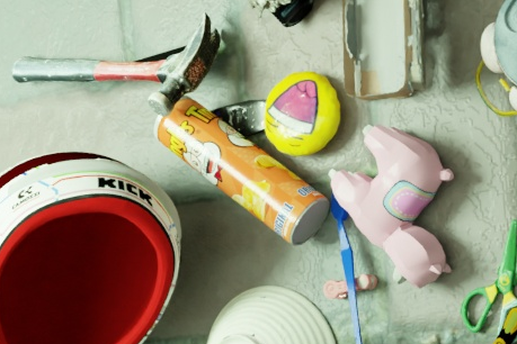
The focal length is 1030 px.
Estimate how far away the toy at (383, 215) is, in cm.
105.1
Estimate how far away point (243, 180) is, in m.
1.106
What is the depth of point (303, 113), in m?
1.099
